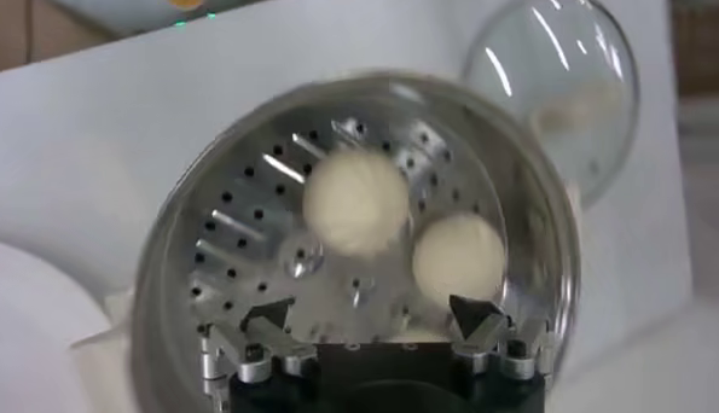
the surface at (603, 203) distance from viewpoint: 0.581 metres
the surface at (59, 217) depth (from camera): 0.369 metres
the surface at (383, 308)/the surface at (219, 103) closer to camera: The surface at (383, 308)
